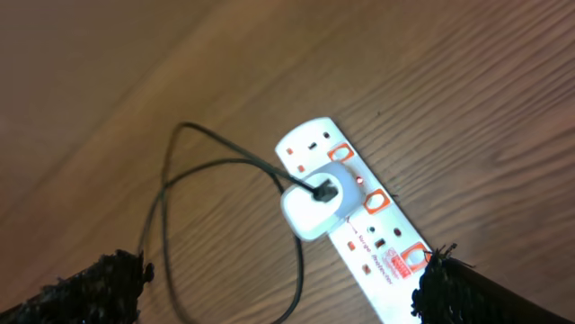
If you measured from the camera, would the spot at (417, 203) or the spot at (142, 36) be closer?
The spot at (417, 203)
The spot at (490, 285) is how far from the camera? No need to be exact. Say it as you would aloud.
Seven centimetres
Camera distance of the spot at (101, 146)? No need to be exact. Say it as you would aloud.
Forty-eight centimetres
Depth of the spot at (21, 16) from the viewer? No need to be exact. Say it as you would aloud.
Thirty-three centimetres
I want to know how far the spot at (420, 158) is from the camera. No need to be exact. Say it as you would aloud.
Twenty-seven centimetres
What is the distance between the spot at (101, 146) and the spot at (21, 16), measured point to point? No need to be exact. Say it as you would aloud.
Twenty-one centimetres
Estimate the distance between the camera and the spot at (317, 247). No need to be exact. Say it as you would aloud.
Twenty-nine centimetres
